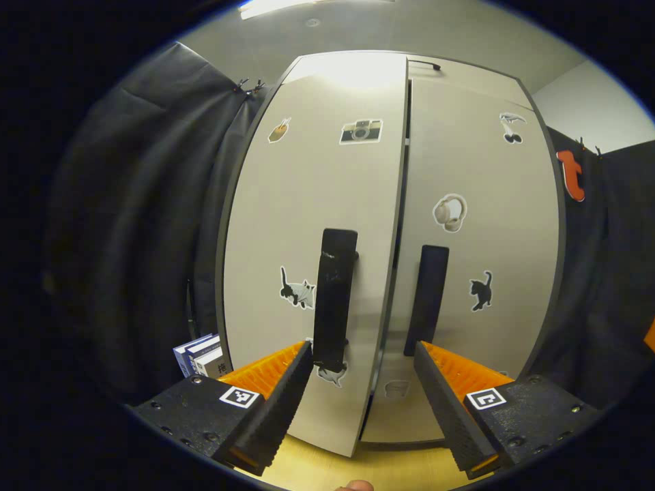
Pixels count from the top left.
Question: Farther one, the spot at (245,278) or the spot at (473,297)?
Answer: spot at (245,278)

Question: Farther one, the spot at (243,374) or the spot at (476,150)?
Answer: spot at (476,150)

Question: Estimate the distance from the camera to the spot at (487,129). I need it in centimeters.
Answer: 19.7

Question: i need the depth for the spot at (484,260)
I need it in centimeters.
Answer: 19.2

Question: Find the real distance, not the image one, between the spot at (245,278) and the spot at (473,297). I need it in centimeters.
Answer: 28.0

